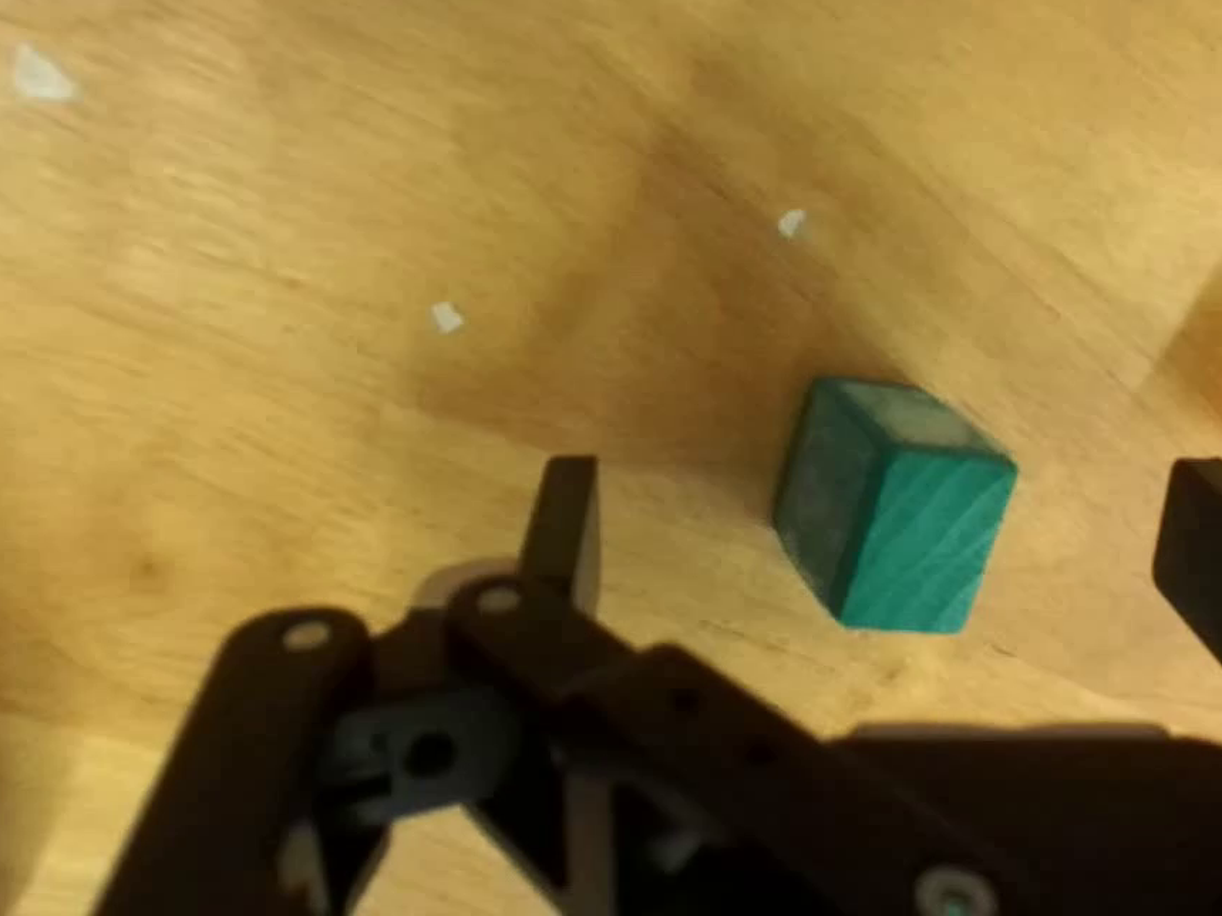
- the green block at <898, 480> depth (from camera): 16 centimetres.
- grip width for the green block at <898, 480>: 4 centimetres.
